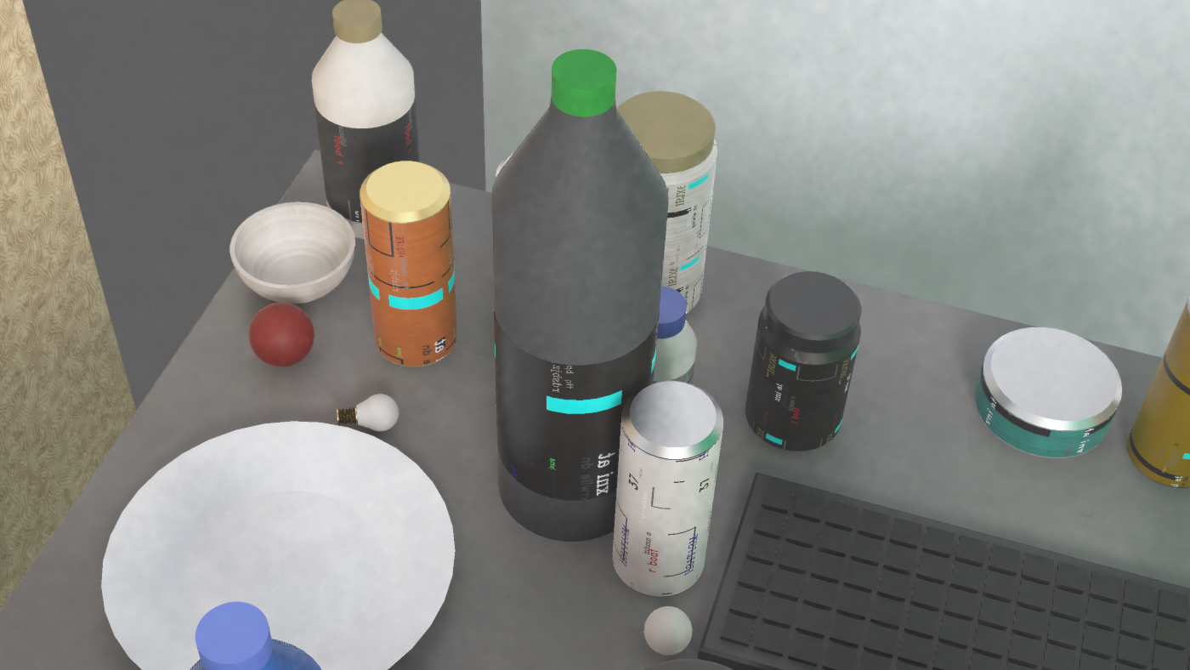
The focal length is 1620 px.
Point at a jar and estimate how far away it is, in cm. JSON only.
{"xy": [803, 360], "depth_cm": 92.9}
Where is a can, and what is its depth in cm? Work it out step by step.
Location: (410, 262)
Opposite edges: (367, 266), (453, 261)
Apparent span = √((453 - 367)² + (266 - 261)²) = 86 px
Actual span ≈ 5.1 cm
Depth = focal length · actual span / apparent span = 1620 · 5.1 / 86 = 96.1 cm
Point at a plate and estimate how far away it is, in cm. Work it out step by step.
Location: (282, 547)
Opposite edges: (108, 545), (454, 545)
Apparent span = 454 - 108 = 346 px
Actual span ≈ 19.5 cm
Depth = focal length · actual span / apparent span = 1620 · 19.5 / 346 = 91.3 cm
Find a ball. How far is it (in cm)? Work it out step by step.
Location: (281, 334)
Opposite edges: (248, 335), (314, 335)
Apparent span = 314 - 248 = 66 px
Actual span ≈ 4.0 cm
Depth = focal length · actual span / apparent span = 1620 · 4.0 / 66 = 98.2 cm
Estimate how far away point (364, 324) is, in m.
1.056
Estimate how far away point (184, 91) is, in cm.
251.6
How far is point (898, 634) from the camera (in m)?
0.891
